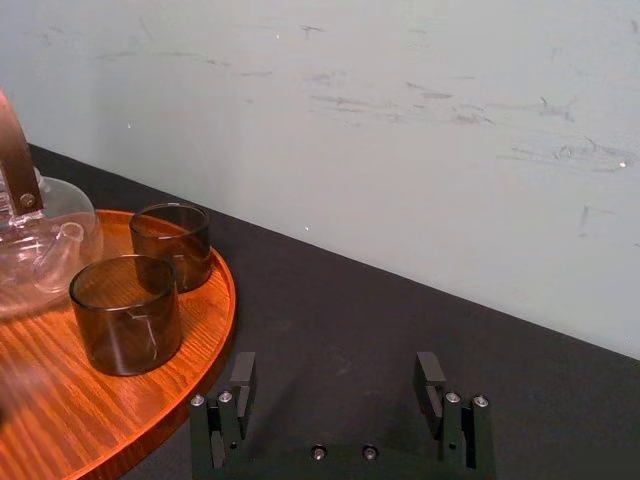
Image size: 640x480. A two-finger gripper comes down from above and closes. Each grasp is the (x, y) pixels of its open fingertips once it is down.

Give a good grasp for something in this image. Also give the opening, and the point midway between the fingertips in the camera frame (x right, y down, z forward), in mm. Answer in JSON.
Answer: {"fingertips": [[58, 327], [193, 300]], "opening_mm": 87, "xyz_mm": [-136, 47, 278]}

